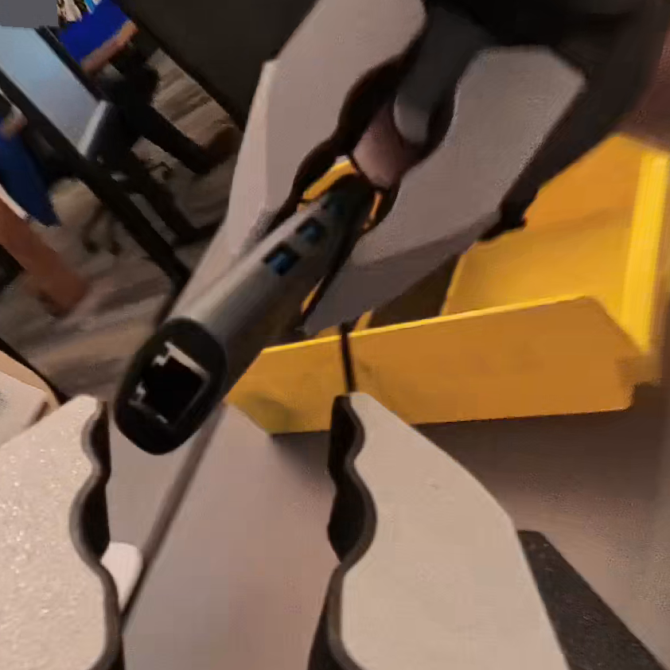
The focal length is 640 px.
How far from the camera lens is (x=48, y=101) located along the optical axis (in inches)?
36.35

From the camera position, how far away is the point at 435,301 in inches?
20.20

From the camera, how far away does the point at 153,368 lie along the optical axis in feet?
0.37

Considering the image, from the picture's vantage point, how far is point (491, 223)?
17.8cm

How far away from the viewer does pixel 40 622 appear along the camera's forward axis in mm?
66
